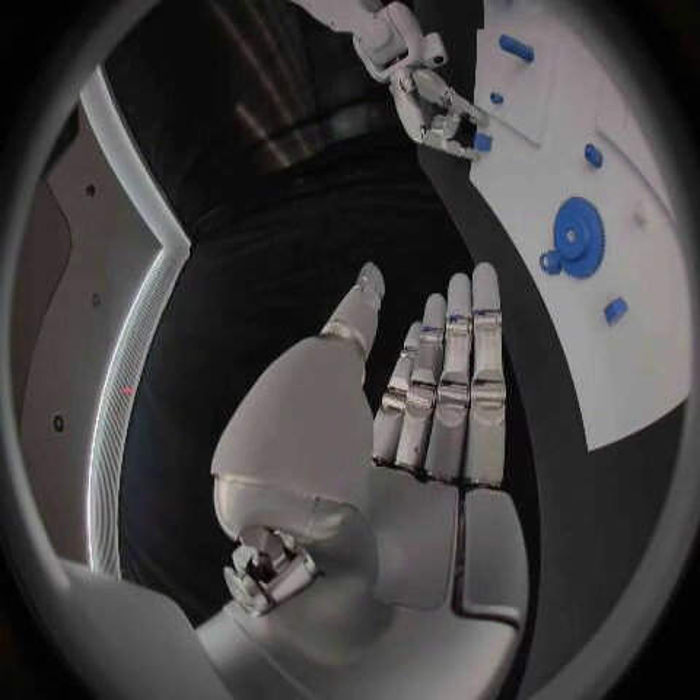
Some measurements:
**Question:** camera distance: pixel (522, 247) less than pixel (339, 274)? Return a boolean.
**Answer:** true

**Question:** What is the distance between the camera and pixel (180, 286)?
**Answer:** 1.008 m

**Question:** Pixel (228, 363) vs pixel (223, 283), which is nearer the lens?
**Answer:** pixel (228, 363)

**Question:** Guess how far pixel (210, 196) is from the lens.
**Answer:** 0.975 m

